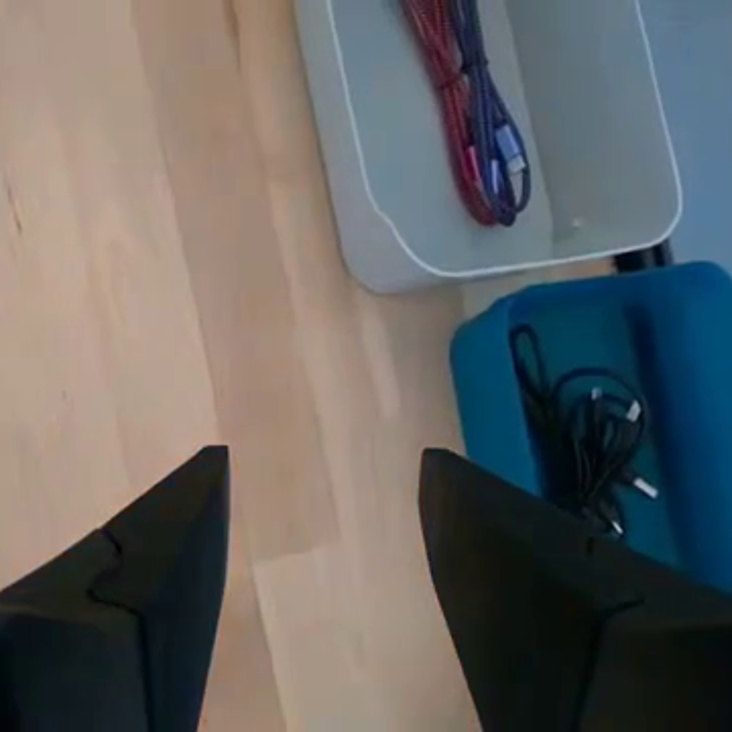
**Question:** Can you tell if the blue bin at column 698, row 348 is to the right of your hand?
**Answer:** yes

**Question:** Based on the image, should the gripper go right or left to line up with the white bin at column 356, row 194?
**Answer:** right

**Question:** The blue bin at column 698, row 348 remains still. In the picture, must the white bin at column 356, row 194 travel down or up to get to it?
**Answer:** down

